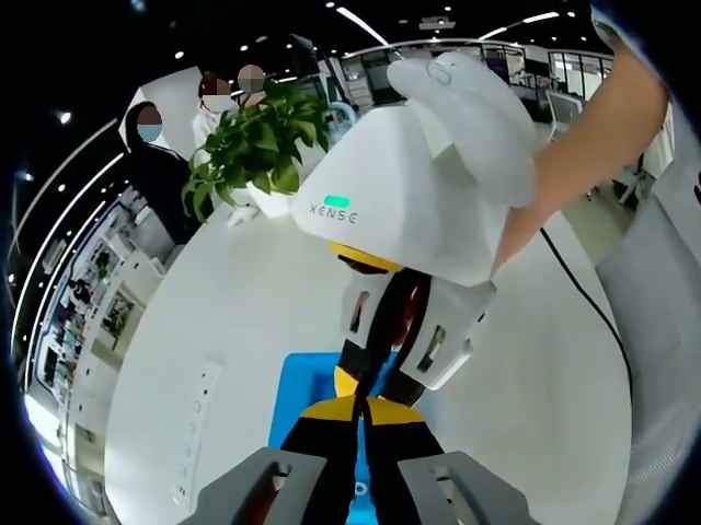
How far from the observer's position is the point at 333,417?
8.1cm

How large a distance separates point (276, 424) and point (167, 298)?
1.989 feet

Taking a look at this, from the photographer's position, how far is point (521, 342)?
8.34 inches

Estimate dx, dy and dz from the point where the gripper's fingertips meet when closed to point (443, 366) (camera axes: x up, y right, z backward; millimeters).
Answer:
(9, 44, -5)

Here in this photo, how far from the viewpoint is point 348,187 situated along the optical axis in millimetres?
71

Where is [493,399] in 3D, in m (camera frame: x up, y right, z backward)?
(-0.124, 0.137, -0.188)

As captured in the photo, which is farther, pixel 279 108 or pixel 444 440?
pixel 279 108

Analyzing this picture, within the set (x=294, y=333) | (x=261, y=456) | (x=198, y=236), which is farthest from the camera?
(x=198, y=236)

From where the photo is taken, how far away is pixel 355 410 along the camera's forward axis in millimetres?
96

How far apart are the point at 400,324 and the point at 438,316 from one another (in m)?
0.038

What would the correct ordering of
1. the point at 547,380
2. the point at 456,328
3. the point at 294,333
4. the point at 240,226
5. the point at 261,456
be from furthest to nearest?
the point at 240,226
the point at 294,333
the point at 547,380
the point at 456,328
the point at 261,456

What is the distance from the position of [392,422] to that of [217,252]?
0.640m

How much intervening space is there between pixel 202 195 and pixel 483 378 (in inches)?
23.71

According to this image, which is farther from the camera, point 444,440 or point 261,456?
point 444,440

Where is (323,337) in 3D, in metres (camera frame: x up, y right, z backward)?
(-0.076, -0.049, -0.297)

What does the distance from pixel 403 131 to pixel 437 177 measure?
0.77 inches

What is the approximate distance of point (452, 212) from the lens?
67mm

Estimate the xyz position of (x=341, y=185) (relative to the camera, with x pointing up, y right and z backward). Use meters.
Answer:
(0.031, -0.007, -0.072)

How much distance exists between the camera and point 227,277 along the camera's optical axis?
457mm

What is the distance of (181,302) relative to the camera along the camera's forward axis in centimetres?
46.6

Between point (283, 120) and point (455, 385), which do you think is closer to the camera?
point (455, 385)

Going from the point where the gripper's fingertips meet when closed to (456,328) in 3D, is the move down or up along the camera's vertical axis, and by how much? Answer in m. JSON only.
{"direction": "up", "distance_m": 0.032}

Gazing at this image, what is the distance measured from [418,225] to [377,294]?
0.086 metres

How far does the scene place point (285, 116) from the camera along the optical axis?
0.383 meters

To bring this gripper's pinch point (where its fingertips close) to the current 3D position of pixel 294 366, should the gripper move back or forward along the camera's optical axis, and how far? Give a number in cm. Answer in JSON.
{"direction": "forward", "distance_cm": 11.3}

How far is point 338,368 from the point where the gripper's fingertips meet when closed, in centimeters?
5.8

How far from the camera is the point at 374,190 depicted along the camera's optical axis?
2.68 inches
